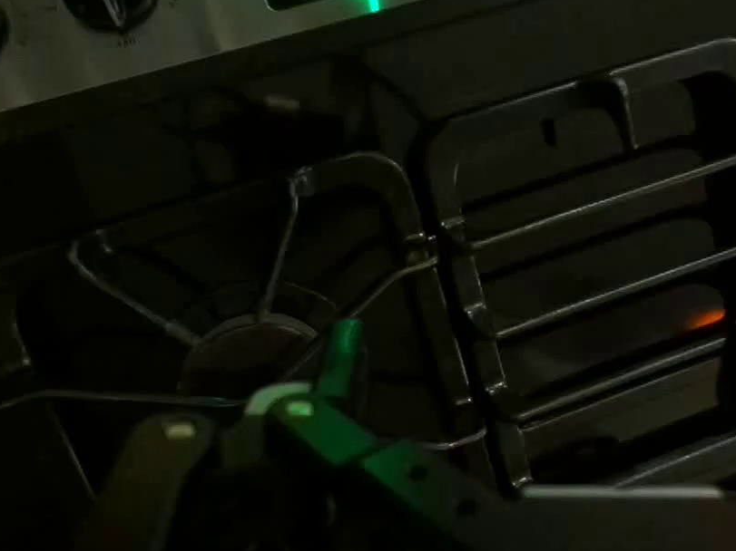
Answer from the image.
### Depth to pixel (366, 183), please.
350 millimetres

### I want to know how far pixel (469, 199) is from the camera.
374 millimetres

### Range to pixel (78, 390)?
348 millimetres

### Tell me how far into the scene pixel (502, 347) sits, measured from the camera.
397 millimetres

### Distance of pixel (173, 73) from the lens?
346 millimetres

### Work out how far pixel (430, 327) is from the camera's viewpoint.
369 millimetres

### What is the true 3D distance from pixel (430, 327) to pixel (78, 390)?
184 millimetres

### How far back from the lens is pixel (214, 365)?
354 millimetres

